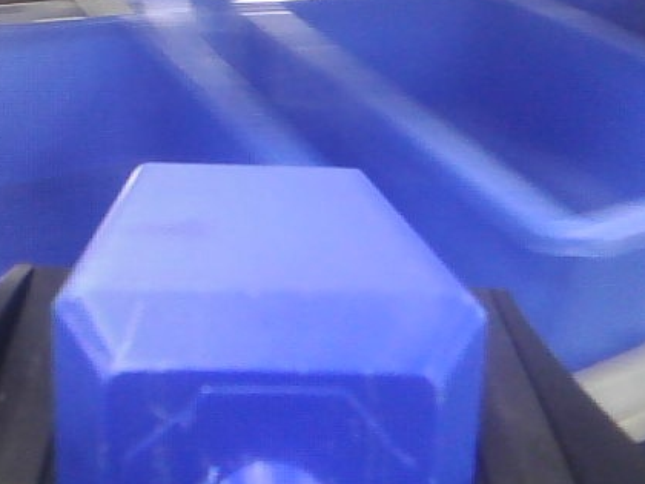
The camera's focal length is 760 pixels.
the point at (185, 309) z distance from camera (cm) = 8
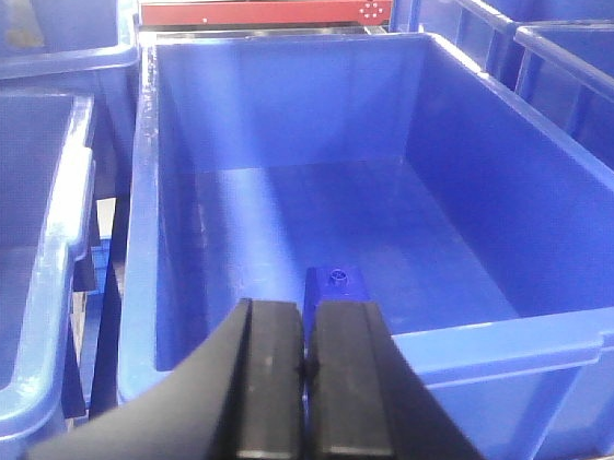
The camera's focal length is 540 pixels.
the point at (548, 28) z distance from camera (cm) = 69
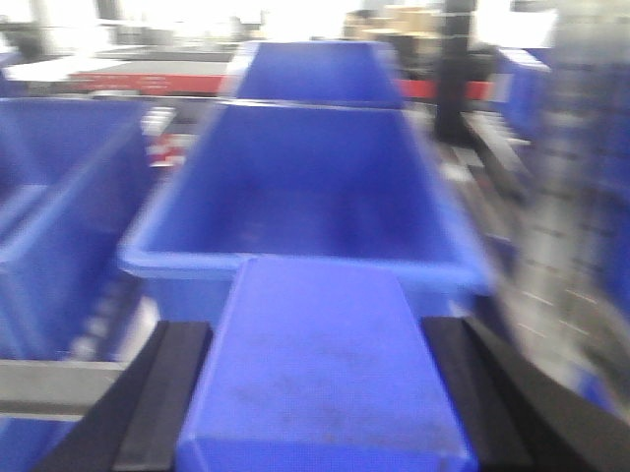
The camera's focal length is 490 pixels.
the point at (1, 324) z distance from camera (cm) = 47
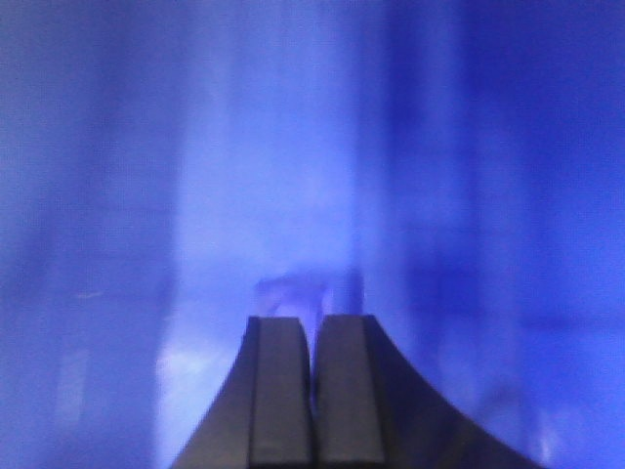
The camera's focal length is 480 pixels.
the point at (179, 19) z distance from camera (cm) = 41
